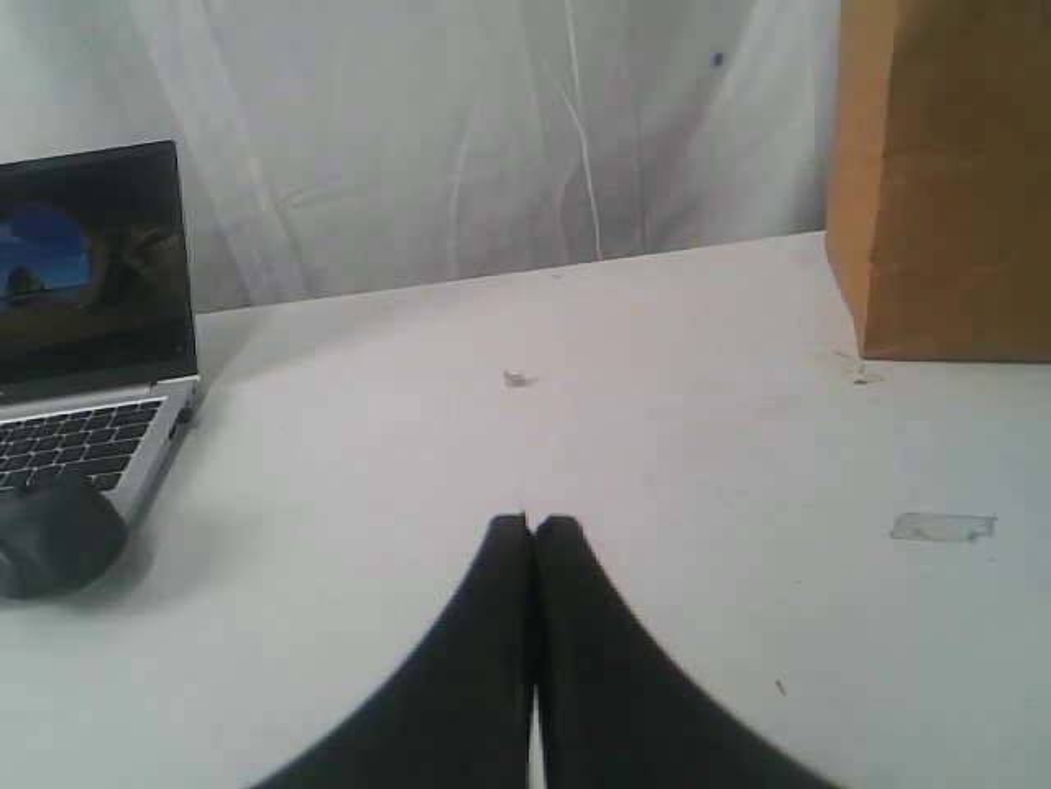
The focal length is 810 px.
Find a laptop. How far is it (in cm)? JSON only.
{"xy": [91, 314], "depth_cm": 63.4}
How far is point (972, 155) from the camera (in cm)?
46.2
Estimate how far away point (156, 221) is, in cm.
63.4
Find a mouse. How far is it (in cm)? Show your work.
Pixel: (50, 533)
Edges: (64, 470), (64, 594)
Apparent span = 594 - 470 = 124 px
True span ~ 7.3 cm
Distance = focal length * true span / apparent span = 810 * 7.3 / 124 = 47.7 cm
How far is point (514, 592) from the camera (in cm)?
9.2
